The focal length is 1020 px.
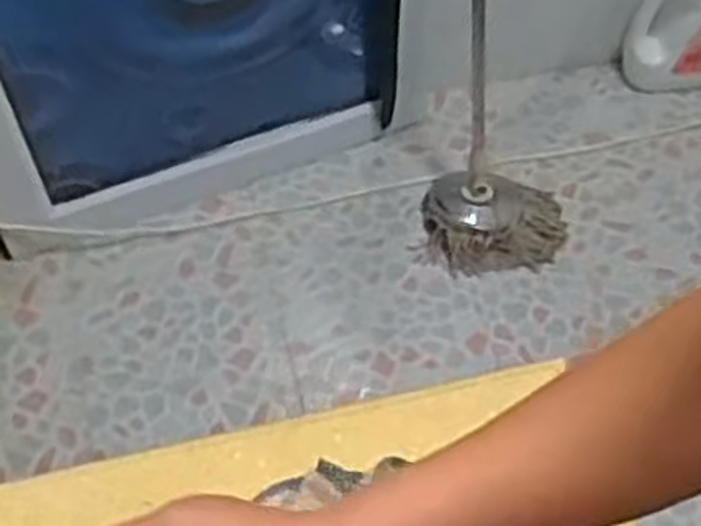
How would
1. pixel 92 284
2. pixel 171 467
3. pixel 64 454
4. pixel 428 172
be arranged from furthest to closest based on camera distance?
pixel 428 172, pixel 92 284, pixel 64 454, pixel 171 467

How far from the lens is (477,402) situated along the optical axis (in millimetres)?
622

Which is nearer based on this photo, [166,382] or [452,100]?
[166,382]

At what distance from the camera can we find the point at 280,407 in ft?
4.788

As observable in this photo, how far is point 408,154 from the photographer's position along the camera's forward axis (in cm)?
176.9

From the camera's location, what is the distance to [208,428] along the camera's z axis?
1.435 meters

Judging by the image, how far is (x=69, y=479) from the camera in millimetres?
585

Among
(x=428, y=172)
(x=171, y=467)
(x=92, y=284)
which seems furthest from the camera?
(x=428, y=172)

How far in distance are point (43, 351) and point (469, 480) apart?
1.189m

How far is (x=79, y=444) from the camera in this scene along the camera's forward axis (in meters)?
1.408

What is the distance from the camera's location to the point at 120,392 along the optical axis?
1.462 m

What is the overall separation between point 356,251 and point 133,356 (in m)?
0.381

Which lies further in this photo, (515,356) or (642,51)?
(642,51)

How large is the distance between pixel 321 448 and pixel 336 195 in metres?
1.111

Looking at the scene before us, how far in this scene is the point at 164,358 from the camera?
1.491m

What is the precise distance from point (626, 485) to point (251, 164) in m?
1.314

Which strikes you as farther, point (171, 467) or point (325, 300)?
point (325, 300)

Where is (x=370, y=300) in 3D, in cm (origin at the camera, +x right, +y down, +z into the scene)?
(3.3, 5.9, 158.0)

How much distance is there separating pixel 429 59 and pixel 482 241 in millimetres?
510

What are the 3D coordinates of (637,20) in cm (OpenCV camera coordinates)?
(50.9, -42.8, 179.5)

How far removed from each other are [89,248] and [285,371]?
367 mm

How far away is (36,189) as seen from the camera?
1517mm

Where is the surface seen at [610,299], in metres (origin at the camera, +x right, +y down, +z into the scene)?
(0.407, 0.056, 1.574)
